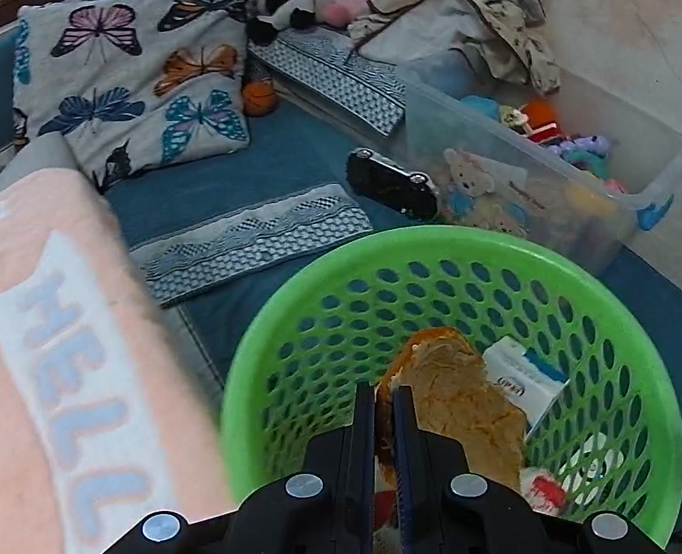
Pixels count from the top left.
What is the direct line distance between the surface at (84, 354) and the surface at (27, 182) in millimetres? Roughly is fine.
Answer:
Best guess: 256 mm.
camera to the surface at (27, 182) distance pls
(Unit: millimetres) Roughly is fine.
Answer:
390 mm or so.
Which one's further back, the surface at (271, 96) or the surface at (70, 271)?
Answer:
The more distant is the surface at (271, 96).
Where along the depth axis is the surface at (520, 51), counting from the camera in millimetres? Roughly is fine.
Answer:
Close to 679 mm.
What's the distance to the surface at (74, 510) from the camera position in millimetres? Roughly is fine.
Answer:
Somewhere near 193 mm.
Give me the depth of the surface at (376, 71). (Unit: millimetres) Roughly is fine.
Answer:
Close to 833 mm.
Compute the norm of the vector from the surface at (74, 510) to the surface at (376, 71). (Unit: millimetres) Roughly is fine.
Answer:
Roughly 856 mm.
